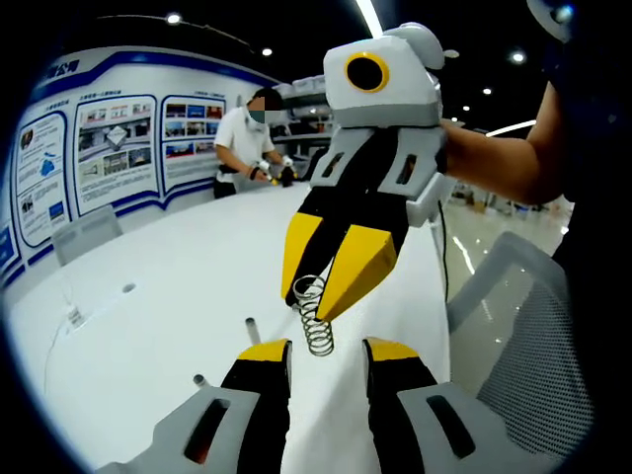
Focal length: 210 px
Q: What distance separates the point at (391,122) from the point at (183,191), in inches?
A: 99.7 inches.
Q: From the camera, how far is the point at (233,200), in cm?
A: 111.8 centimetres.
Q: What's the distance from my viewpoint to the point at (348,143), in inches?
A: 5.2 inches.
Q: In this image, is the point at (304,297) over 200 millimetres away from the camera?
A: No.
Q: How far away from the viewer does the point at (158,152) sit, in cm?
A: 153.2 centimetres.
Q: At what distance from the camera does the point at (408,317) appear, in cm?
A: 29.0 centimetres.
